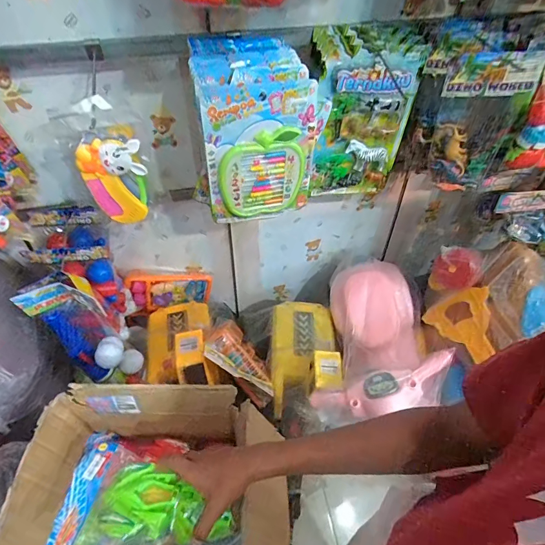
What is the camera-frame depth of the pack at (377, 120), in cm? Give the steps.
Edge pixels: (370, 23), (370, 193)
Actual span across the view: about 40.3 cm
Span in pixels = 193 - 23 = 170 px
Focal length: about 370 px
Distance from the camera = focal length * actual span / span in pixels = 370 * 40.3 / 170 = 87.7 cm
